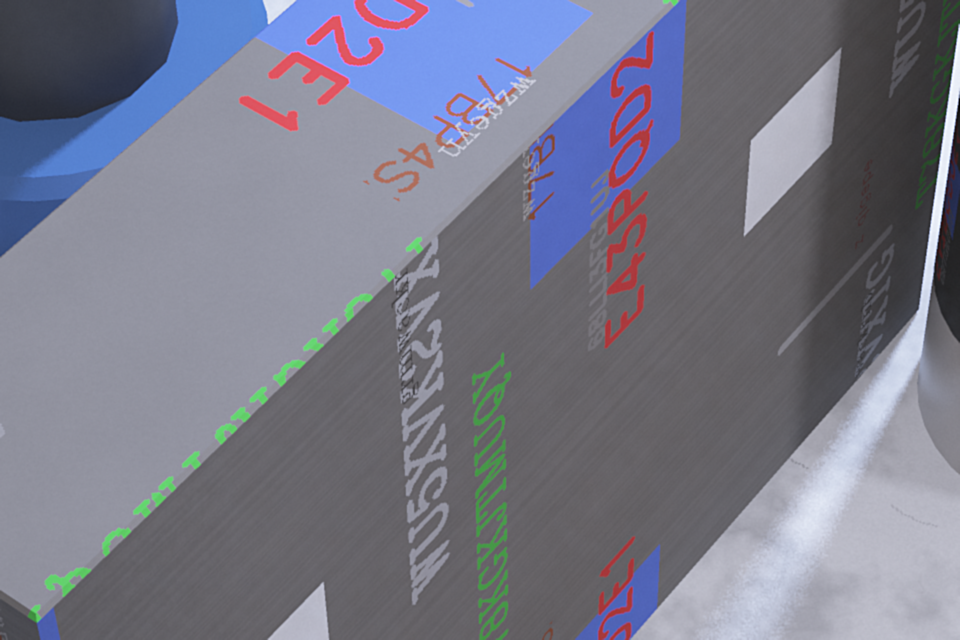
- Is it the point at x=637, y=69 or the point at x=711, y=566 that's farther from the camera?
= point at x=711, y=566
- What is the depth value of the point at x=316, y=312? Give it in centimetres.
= 47.9
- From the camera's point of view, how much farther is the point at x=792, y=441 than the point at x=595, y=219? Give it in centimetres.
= 15.1
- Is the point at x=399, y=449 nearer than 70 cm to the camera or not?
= Yep.
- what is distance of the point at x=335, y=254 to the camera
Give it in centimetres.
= 48.7
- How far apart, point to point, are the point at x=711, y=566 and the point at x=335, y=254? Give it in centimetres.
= 21.4
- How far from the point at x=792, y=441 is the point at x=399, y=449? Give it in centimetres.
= 19.4
